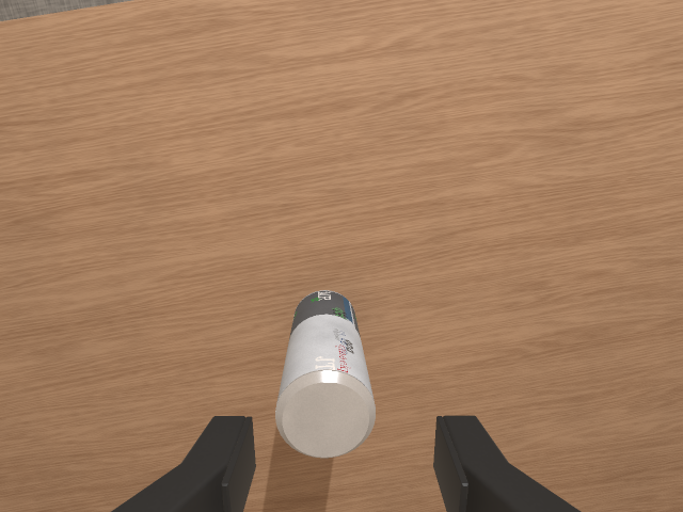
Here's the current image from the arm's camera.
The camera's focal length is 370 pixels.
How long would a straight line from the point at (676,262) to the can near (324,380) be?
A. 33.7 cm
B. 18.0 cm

A.

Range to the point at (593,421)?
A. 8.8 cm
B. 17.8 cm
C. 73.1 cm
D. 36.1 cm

D.

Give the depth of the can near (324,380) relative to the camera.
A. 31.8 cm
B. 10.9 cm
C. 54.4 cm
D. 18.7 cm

D.

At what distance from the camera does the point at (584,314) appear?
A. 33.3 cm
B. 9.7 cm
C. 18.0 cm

A.

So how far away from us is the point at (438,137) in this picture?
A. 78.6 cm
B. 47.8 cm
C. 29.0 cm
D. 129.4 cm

C.

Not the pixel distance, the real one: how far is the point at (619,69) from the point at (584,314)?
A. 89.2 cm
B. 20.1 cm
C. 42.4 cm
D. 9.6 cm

B.

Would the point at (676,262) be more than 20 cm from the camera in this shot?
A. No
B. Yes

B.

